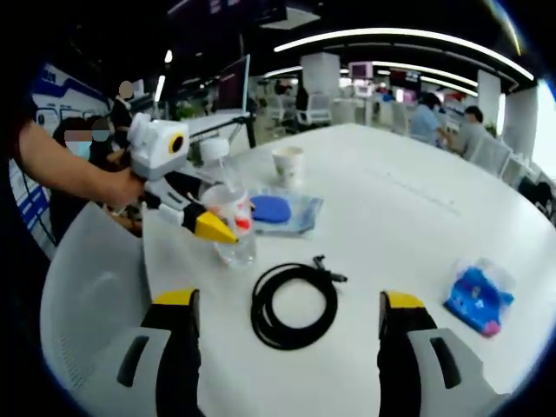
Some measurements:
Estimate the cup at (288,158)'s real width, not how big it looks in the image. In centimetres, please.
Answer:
6.2
